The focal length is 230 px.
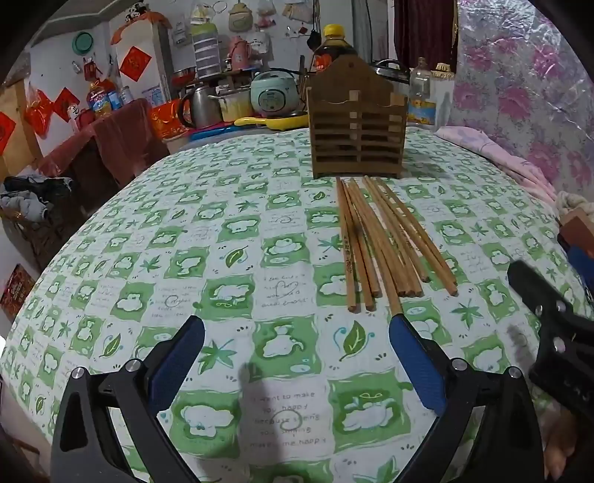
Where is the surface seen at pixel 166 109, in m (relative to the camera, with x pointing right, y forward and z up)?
(-1.151, 1.462, 1.264)

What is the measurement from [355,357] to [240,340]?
2.96 inches

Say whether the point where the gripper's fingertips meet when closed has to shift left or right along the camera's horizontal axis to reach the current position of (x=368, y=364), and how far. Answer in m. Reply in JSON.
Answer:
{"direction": "right", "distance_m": 0.043}

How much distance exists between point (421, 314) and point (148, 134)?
7.421ft

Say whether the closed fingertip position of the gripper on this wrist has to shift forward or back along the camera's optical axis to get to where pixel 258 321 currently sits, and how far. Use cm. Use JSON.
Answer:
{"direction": "forward", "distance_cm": 2.2}

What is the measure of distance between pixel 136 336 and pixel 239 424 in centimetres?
10.7

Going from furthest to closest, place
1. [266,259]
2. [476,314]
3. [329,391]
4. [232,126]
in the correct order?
[232,126] > [266,259] > [476,314] > [329,391]

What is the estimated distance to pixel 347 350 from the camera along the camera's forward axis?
132 millimetres

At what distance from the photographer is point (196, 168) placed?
419mm

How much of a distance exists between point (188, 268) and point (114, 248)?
14.7cm

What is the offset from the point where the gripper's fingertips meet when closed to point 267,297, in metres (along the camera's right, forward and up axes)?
(-0.023, 0.038, 0.002)

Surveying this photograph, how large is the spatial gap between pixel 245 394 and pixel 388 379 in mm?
84

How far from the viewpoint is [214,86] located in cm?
162.9

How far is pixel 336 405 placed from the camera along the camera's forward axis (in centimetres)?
10.4

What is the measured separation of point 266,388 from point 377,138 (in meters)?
0.330

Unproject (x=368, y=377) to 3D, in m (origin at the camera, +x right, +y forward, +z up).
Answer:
(0.041, 0.116, -0.073)

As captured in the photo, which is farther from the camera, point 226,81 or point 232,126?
point 226,81

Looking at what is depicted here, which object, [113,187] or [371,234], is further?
[113,187]

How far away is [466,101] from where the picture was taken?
47.3 centimetres

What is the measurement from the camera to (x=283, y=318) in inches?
6.02

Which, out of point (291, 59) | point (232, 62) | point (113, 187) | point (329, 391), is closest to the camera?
point (329, 391)

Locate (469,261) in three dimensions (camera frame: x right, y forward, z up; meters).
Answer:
(0.169, 0.179, -0.008)

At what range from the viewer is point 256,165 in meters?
0.390

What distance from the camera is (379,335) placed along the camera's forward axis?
13.8 cm

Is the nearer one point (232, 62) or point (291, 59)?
point (232, 62)

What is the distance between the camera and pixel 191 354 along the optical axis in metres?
0.091

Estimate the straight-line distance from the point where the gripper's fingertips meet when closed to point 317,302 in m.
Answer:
0.035
